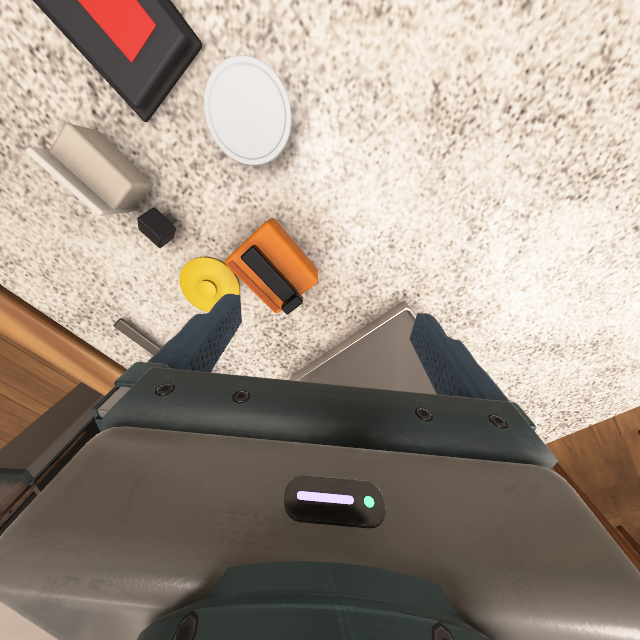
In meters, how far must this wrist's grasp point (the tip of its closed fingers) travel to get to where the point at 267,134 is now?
0.242

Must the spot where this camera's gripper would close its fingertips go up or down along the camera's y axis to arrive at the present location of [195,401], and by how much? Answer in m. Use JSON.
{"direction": "down", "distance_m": 0.023}

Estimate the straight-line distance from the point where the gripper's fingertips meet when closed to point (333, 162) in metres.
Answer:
0.266

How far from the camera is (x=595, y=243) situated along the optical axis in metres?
0.385

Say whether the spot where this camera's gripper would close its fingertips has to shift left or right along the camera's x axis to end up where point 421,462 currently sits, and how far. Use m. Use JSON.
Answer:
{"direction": "right", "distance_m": 0.018}

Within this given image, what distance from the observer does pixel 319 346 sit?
0.469 meters

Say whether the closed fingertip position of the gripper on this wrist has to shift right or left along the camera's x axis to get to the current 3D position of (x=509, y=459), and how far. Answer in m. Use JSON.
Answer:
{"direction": "right", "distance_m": 0.041}

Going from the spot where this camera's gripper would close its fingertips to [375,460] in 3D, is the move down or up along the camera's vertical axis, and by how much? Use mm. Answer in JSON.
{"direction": "down", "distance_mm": 33}

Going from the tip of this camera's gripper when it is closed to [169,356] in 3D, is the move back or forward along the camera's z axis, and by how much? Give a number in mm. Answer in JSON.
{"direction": "back", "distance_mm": 64}

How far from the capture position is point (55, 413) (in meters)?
0.738

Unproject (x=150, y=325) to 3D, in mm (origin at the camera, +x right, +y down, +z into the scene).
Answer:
(-298, 10, 447)

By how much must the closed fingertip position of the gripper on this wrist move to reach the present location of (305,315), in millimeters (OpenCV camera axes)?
(-30, -6, 275)

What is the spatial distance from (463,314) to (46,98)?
641 mm

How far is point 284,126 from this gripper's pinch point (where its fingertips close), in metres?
0.241

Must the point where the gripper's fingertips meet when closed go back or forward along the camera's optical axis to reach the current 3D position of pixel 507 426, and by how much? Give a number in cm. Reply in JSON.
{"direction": "back", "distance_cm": 9.5}

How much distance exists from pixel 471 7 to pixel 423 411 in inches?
16.84

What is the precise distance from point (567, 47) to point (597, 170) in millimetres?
151

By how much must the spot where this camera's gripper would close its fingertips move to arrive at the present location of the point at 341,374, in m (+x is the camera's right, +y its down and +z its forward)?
(0.037, 0.108, 0.333)

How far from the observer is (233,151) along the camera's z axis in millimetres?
287

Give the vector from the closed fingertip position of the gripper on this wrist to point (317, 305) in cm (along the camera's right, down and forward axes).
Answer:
(-0.9, -2.3, 26.7)
